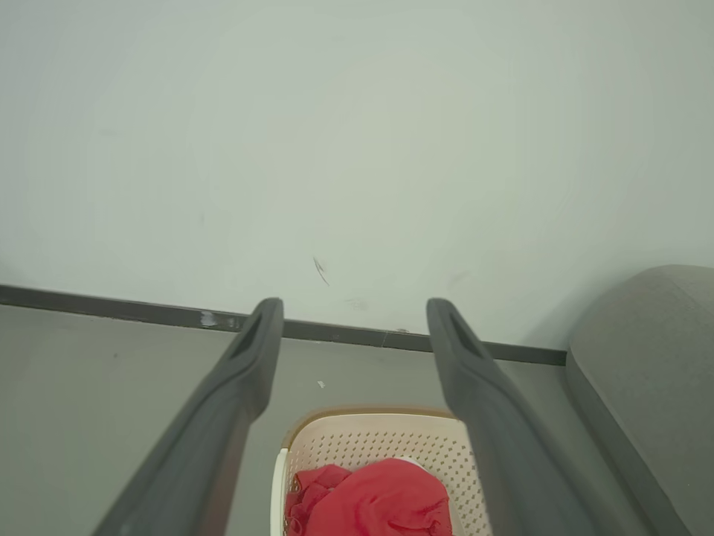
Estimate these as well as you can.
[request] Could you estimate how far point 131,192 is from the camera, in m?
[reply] 0.554 m
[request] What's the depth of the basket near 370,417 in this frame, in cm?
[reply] 46.3 cm
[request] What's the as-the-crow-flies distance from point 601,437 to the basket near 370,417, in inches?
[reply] 19.0 in
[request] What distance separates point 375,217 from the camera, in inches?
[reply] 23.6 in
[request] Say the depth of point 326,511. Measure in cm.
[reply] 45.5 cm
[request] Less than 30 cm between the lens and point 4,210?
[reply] No
